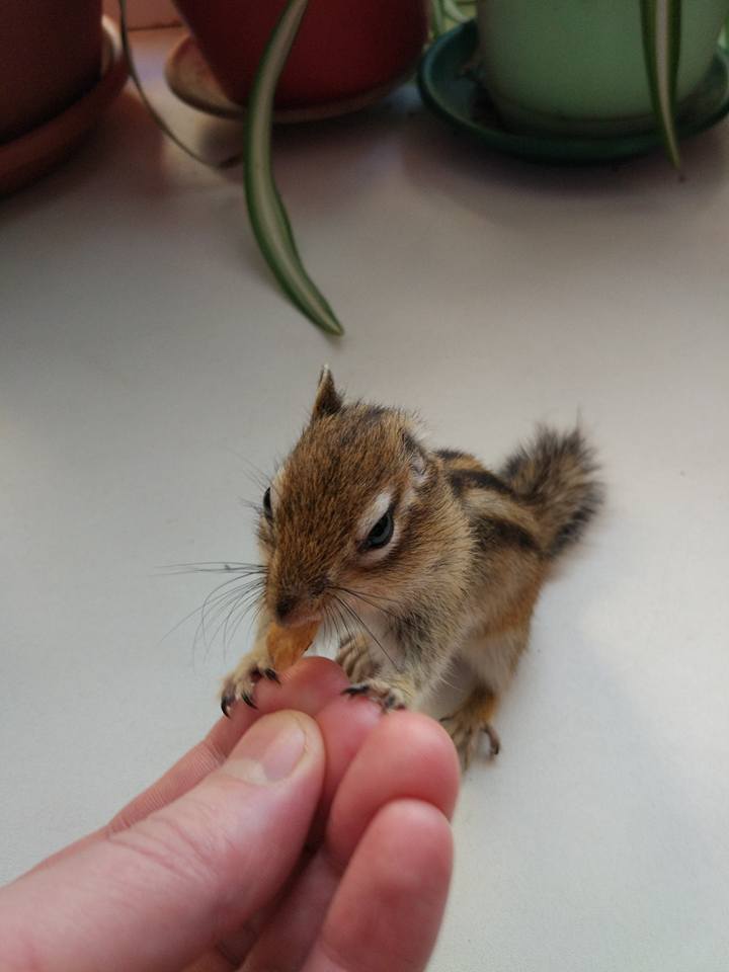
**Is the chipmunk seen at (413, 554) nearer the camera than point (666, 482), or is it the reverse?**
The nearer one is the chipmunk seen at (413, 554).

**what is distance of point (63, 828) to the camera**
About 0.264 metres.

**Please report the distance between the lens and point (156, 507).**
Depth: 0.321 metres.

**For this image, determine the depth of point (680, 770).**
Maybe 0.269 metres.

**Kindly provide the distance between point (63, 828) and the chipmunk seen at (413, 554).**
Around 0.088 metres.

